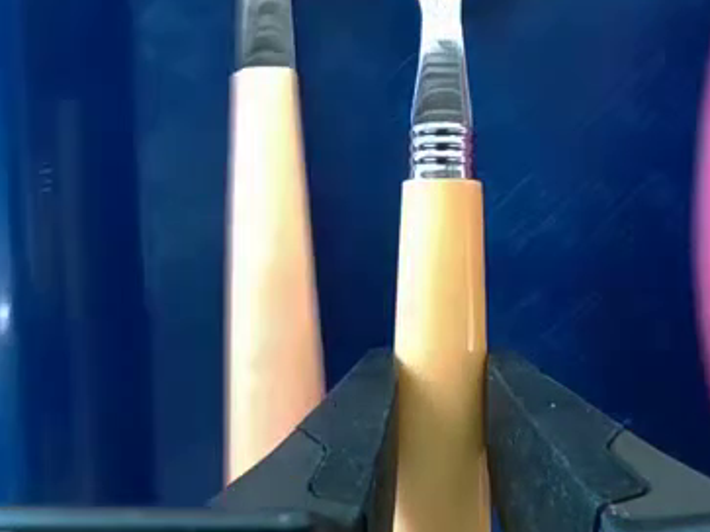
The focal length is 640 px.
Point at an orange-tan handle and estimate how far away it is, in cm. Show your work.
Position in the image: (272, 296)
Endpoints: (229, 273), (313, 273)
Size in pixels = 313 − 229 = 84 px
Actual size ≈ 1.5 cm
Distance from the camera = focal length × actual size ÷ size in pixels = 640 × 1.5 ÷ 84 = 11.4 cm
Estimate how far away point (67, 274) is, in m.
0.115
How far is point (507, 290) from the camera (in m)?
0.126
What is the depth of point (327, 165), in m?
0.123
